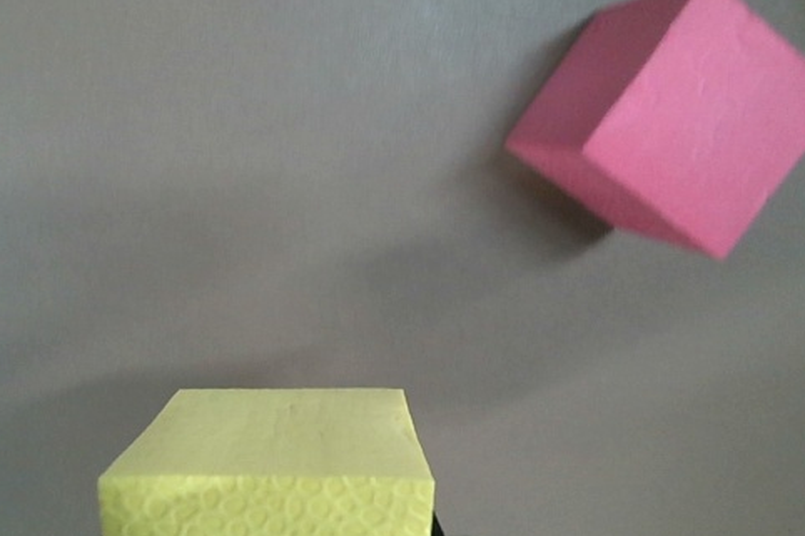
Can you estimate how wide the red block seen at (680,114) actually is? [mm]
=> Something like 82 mm.
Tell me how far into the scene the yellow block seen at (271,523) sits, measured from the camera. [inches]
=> The camera is 4.5 in from the yellow block seen at (271,523).
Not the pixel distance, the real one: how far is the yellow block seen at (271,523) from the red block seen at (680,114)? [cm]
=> They're about 16.2 cm apart.
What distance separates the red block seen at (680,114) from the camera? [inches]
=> Around 7.4 in.
